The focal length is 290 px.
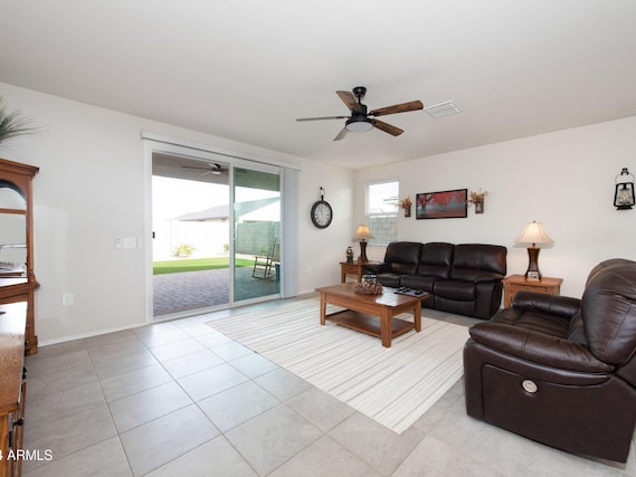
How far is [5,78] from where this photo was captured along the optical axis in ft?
9.17

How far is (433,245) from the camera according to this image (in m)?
4.85

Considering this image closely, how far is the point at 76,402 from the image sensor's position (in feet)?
6.83

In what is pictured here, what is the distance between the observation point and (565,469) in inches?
55.7

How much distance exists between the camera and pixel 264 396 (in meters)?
2.13

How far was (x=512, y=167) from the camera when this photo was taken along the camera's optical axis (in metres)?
4.22

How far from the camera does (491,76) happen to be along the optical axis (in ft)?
8.21

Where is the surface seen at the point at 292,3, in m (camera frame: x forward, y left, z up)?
(1.78, 0.15, 1.44)

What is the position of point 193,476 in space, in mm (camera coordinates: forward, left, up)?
(1453, 607, -1174)

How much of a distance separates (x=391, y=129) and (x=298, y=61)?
3.57ft

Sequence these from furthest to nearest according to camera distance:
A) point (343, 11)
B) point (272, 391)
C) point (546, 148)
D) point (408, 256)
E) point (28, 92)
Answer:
point (408, 256), point (546, 148), point (28, 92), point (272, 391), point (343, 11)

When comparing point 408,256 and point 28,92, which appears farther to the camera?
point 408,256

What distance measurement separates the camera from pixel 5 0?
1843 mm

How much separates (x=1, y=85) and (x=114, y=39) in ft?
5.42

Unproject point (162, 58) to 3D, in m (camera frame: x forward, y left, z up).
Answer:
(2.40, 1.25, 1.46)

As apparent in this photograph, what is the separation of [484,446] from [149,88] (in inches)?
154

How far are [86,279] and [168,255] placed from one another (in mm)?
7185

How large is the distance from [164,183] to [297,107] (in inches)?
196

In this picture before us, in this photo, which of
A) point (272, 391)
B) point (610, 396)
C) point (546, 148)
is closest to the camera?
point (610, 396)

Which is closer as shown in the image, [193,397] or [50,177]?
[193,397]

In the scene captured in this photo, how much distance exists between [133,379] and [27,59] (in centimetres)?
276

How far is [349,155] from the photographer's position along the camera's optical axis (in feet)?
17.0

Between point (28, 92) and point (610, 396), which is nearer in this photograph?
point (610, 396)
